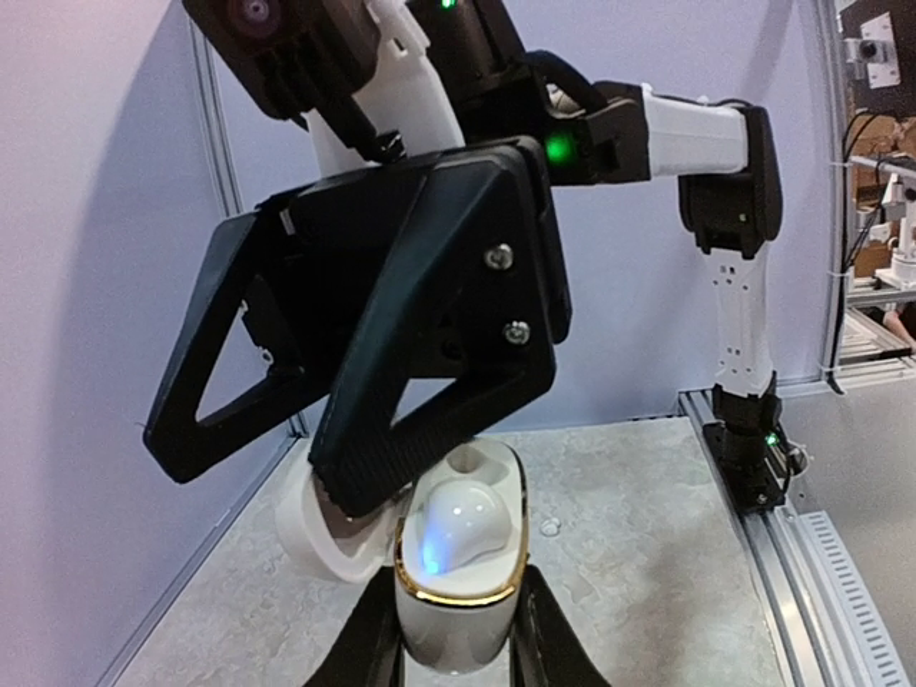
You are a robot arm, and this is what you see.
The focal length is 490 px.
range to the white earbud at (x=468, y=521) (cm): 7
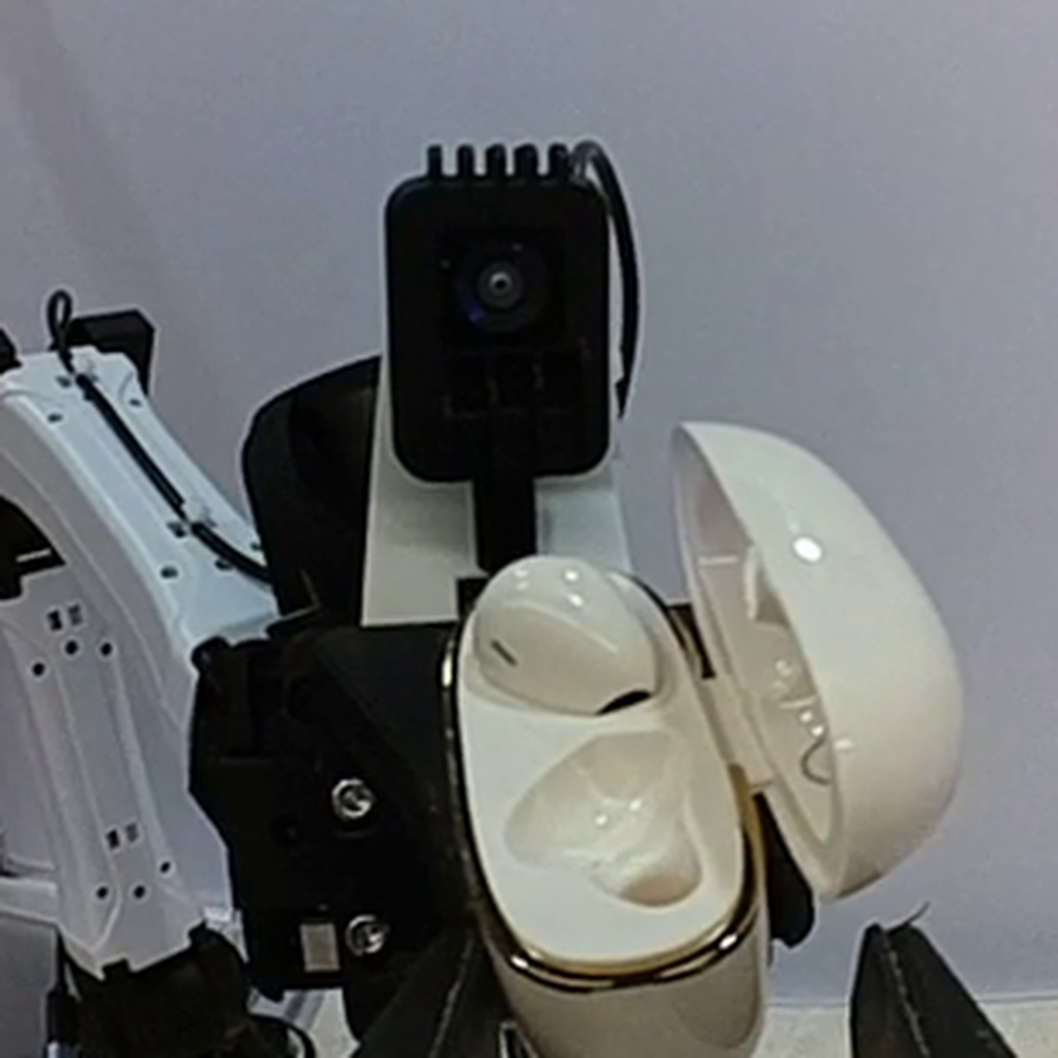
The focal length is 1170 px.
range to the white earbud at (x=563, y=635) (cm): 10
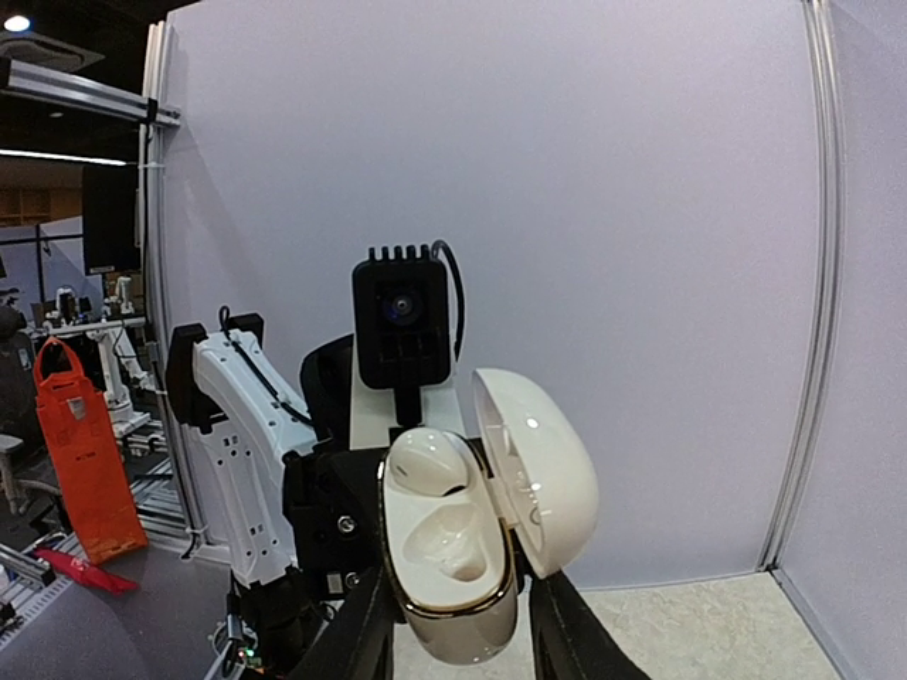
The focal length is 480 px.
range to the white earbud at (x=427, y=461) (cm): 10
